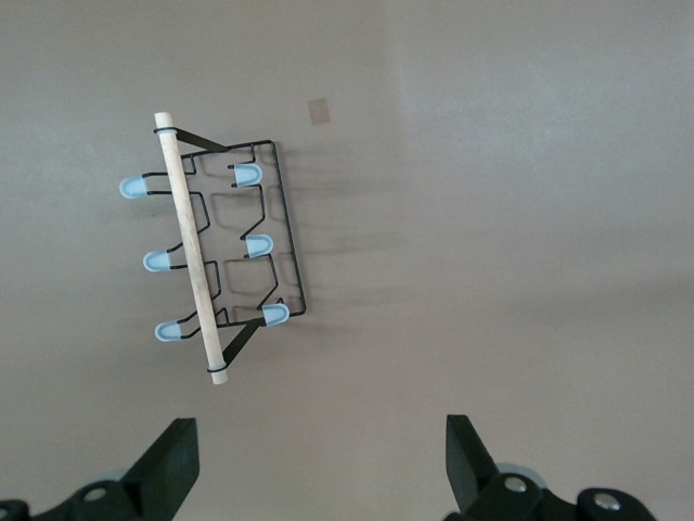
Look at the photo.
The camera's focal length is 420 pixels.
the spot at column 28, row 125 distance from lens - 0.530 metres
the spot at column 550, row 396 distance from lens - 0.582 metres
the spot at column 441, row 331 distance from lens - 0.569 metres
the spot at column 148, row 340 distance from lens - 0.577 metres
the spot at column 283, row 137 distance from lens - 0.529 metres
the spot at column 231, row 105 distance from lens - 0.523 metres
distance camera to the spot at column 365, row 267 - 0.556 metres
